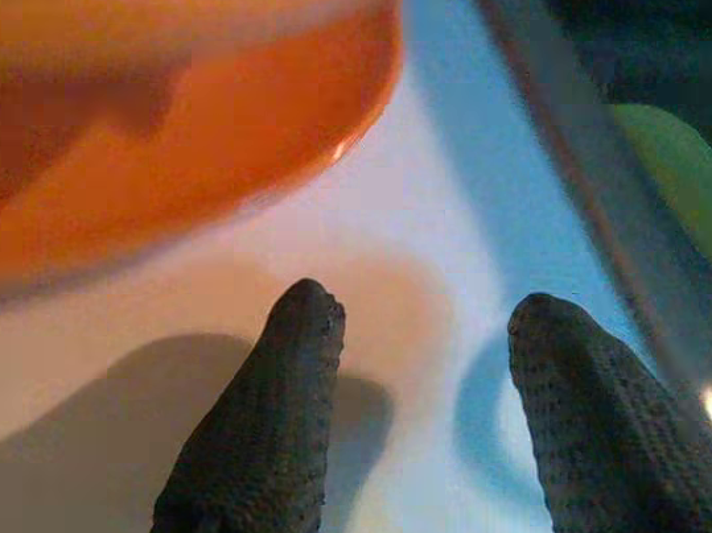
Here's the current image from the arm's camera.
The camera sees the point at (x=486, y=240) at a depth of 14.1 cm.
The range from the camera to the point at (x=477, y=531) is 10.8 cm.
The point at (x=529, y=226) lies at roughly 14.6 cm from the camera.
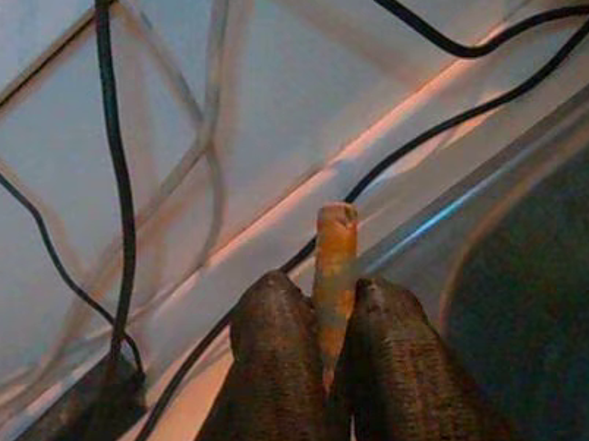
The camera sees the point at (x=0, y=93) at a depth of 33.7 cm.
The range from the camera to the point at (x=361, y=169) is 40.9 cm.
The point at (x=444, y=239) lies at roughly 32.6 cm from the camera.
